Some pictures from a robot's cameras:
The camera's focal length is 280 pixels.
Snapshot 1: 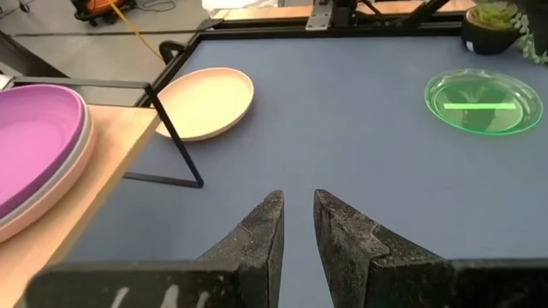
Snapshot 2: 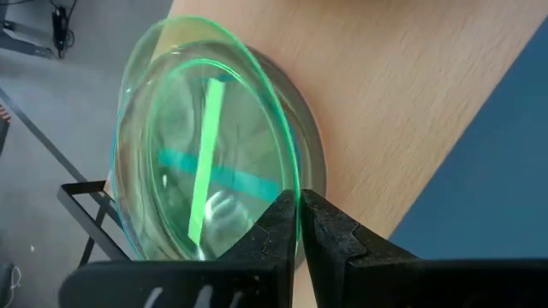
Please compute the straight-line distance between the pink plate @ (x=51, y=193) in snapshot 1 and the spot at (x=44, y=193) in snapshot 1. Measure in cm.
0.5 centimeters
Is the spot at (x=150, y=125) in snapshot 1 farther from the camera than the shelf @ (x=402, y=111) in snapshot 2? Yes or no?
yes
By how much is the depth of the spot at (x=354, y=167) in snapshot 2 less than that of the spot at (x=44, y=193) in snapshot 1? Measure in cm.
7.2 centimeters
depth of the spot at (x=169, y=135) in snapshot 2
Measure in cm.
17.0 centimeters
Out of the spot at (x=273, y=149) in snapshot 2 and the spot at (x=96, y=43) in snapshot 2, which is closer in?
the spot at (x=273, y=149) in snapshot 2
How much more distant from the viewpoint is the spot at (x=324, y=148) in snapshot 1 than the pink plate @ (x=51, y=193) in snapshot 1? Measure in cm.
21.2 centimeters
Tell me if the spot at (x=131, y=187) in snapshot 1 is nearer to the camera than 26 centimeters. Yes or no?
no
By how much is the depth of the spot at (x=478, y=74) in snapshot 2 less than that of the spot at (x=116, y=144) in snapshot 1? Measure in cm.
16.6 centimeters
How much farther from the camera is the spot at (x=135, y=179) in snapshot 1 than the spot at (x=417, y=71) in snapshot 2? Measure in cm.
32.0 centimeters
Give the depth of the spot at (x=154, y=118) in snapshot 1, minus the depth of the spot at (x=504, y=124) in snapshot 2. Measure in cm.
10.9 centimeters
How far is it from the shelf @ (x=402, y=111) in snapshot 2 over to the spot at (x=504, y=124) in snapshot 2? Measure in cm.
12.5 centimeters
